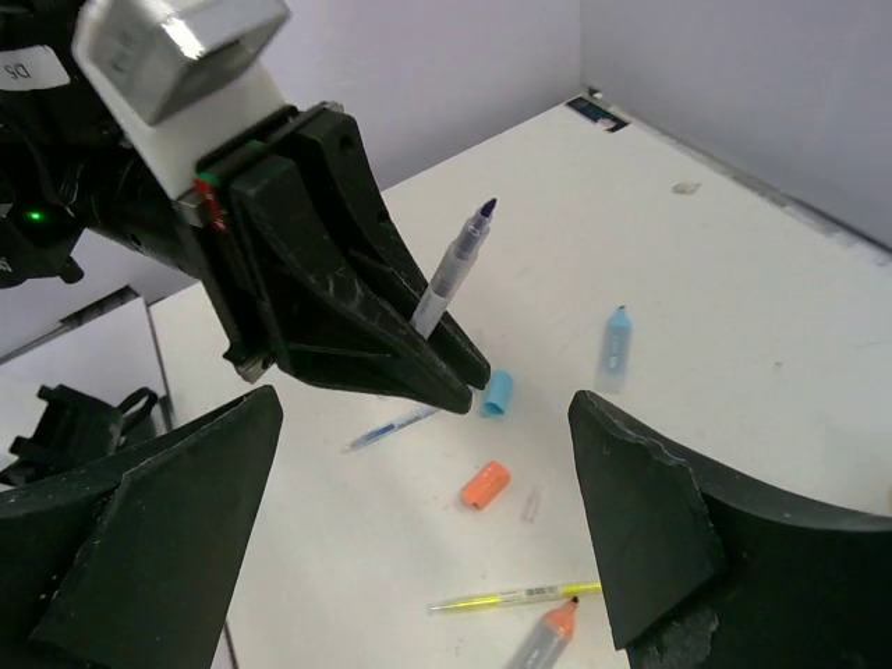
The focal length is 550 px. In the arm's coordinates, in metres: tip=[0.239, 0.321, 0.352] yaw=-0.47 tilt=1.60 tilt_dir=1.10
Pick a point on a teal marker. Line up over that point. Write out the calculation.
Teal marker: at (618, 337)
Where the gripper would land: (513, 657)
Error right in the image ≈ 0.123 m
Error up in the image ≈ 0.270 m
Image right, in the arm's axes = (cos(yaw), sin(yaw)) = (cos(-0.47), sin(-0.47)) = (0.892, -0.453)
Image up, in the arm's axes = (-sin(yaw), cos(yaw)) = (0.453, 0.892)
Move = error right · image right + error up · image up = 0.123 · (0.892, -0.453) + 0.270 · (0.453, 0.892) = (0.232, 0.185) m
New position = tip + move = (0.239, 0.321) + (0.232, 0.185) = (0.471, 0.506) m
Length of the move = √(0.232² + 0.185²) = 0.297 m
Lined up before the move (within 0.02 m)? 0.297 ≥ 0.02, so no
